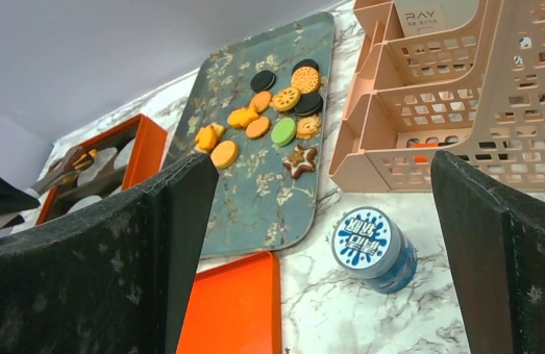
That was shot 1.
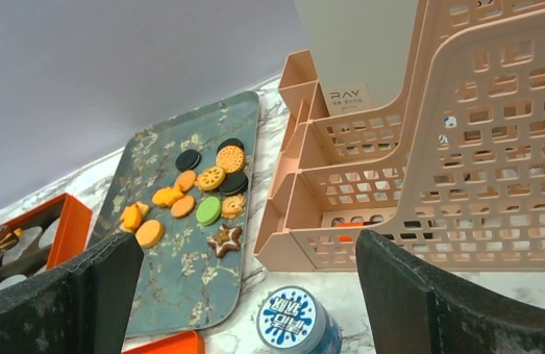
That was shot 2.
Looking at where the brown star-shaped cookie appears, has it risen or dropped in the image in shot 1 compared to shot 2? risen
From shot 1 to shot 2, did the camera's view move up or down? up
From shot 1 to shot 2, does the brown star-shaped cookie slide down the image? yes
